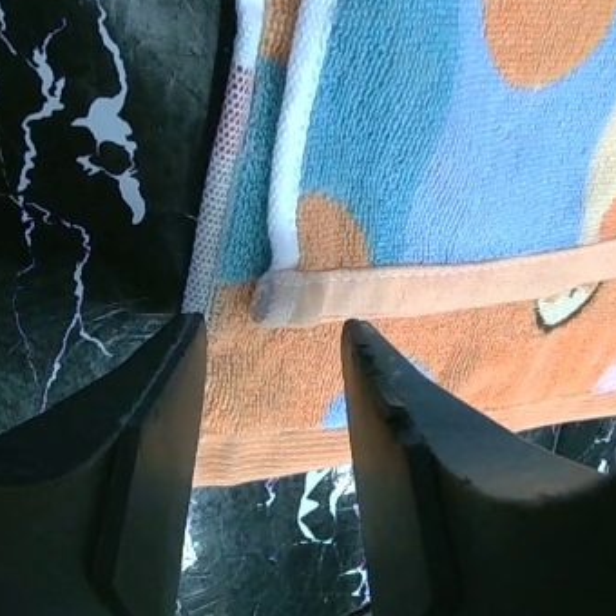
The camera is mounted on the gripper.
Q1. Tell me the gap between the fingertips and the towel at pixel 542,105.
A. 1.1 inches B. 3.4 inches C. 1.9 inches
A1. B

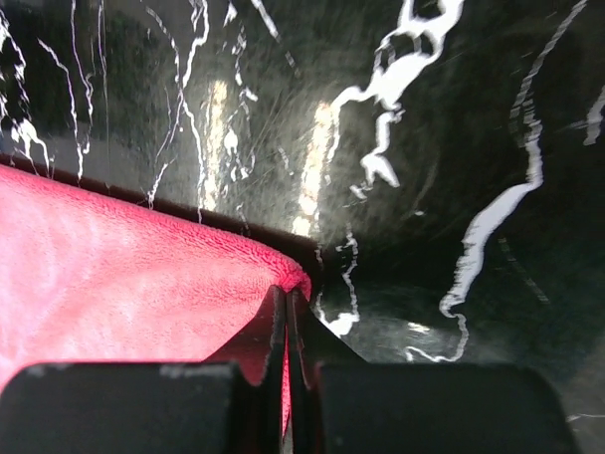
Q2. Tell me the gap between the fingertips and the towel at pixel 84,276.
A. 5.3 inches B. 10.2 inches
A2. A

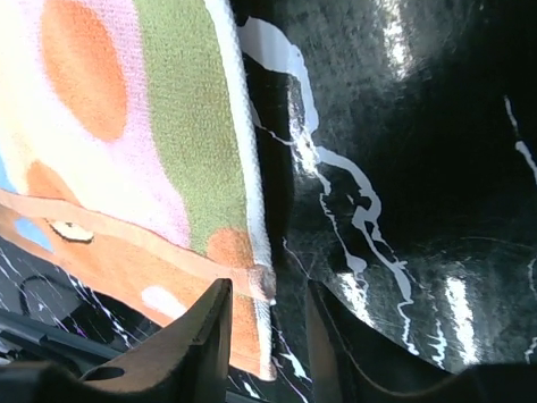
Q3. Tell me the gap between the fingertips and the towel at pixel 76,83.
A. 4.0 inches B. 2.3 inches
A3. A

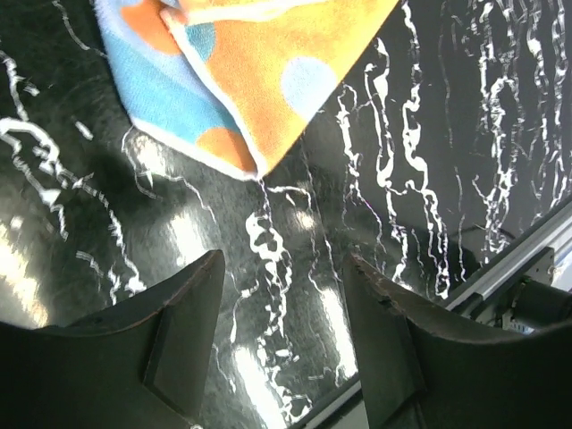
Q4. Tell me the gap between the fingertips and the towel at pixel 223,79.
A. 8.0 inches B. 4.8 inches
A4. B

